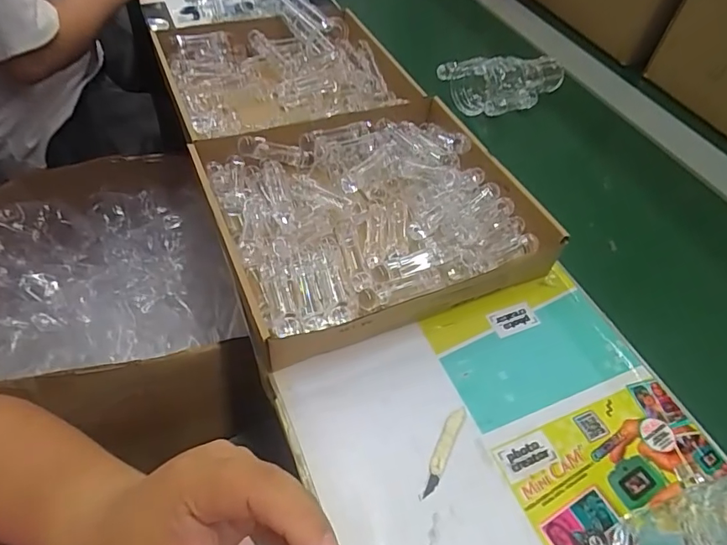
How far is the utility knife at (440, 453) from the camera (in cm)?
39.9
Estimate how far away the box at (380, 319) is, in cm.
52.9
